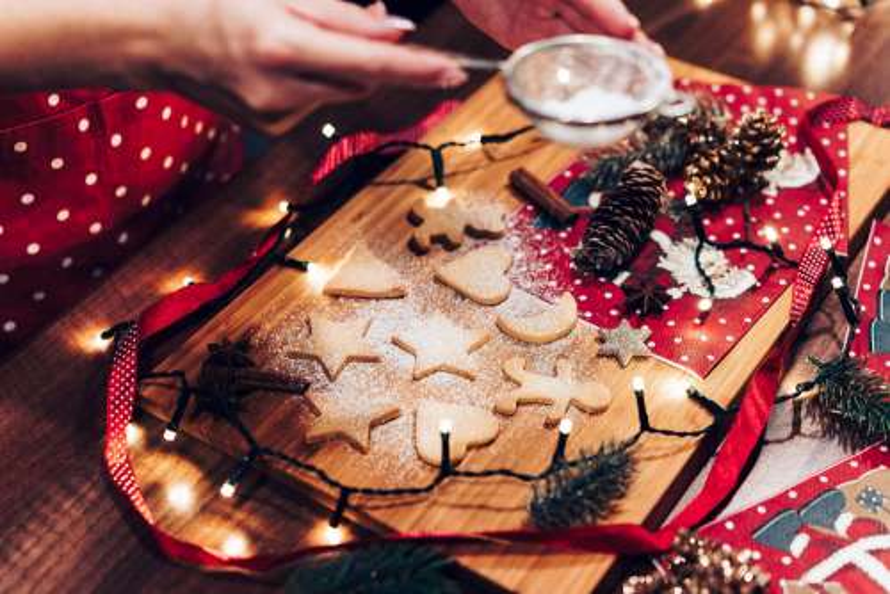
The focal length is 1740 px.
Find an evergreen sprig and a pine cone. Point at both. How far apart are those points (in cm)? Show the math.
Evergreen sprig: pixel (582, 488), depth ≈ 112.0 cm
Pine cone: pixel (622, 221), depth ≈ 126.9 cm
Gap across the image ≈ 18.3 cm
Depth gap = 126.9 - 112.0 = 14.9 cm
Total distance = sqrt(gap across the image^2 + depth gap^2) = sqrt(18.3^2 + 14.9^2) = 23.6 cm
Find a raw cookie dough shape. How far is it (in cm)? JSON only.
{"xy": [552, 390], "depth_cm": 118.4}
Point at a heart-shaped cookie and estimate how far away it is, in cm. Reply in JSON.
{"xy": [460, 434], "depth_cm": 116.3}
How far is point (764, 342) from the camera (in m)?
1.23
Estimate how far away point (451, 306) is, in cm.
126.2
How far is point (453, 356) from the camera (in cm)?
121.2
